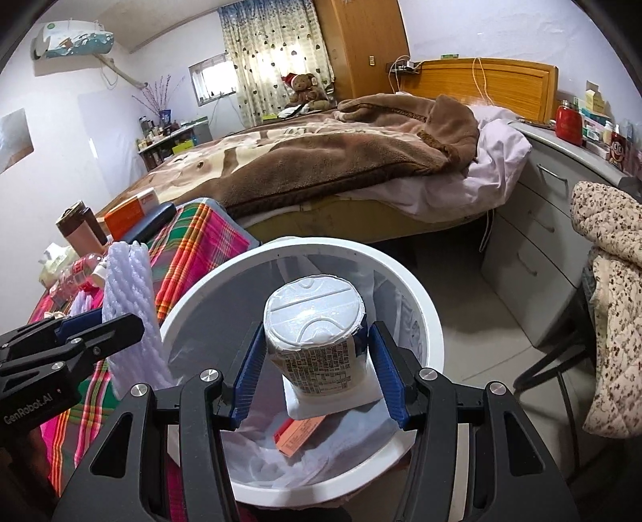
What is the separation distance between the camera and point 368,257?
22.1 centimetres

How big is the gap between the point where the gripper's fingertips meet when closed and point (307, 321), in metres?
0.028

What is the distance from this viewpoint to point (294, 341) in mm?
97

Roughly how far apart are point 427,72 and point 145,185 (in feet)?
6.146

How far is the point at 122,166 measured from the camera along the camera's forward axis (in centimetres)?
167.1

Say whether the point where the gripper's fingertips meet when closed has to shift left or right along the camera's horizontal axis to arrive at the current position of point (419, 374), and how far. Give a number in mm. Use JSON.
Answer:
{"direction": "right", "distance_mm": 35}

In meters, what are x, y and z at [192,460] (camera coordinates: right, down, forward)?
(-0.029, 0.046, 0.040)

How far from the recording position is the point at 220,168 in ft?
2.934

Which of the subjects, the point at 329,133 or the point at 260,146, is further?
the point at 260,146

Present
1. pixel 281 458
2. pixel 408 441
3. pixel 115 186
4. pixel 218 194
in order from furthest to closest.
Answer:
pixel 115 186, pixel 218 194, pixel 281 458, pixel 408 441

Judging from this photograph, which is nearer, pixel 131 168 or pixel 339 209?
pixel 339 209

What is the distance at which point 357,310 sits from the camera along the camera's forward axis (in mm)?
104

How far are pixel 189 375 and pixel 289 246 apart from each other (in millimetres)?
168

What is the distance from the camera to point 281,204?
0.615 meters

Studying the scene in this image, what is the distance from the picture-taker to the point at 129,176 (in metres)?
1.790

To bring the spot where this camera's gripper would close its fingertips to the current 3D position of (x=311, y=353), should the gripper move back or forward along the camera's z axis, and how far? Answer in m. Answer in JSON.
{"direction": "back", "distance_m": 0.032}

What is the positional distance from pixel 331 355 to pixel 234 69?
112.65 inches

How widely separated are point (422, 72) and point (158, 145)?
2.561 metres

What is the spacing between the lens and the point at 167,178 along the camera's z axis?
104.2 centimetres

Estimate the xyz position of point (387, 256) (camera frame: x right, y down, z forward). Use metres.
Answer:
(0.065, -0.009, 0.215)

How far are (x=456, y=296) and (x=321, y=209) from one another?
21.54 inches

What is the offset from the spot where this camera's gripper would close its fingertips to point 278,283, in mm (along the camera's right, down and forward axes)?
(-41, -17, 146)

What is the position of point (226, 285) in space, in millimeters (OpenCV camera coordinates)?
(-94, 21, 255)

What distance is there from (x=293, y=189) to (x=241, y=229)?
7.00 inches

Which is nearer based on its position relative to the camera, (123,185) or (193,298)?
(193,298)

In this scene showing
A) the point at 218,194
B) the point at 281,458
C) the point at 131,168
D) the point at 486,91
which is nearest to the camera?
the point at 281,458

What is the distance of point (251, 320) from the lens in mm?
275
